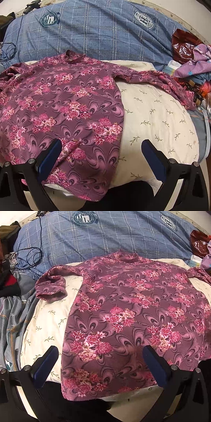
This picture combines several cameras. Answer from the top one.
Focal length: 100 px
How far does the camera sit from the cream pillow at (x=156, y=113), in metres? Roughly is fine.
That's 0.24 metres.
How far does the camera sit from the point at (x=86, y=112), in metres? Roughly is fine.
That's 0.21 metres.
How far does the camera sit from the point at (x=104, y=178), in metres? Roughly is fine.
That's 0.14 metres.
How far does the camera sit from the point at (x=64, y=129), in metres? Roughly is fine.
That's 0.18 metres.
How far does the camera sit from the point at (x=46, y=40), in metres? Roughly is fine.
That's 0.39 metres.
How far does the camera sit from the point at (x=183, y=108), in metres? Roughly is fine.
That's 0.27 metres.
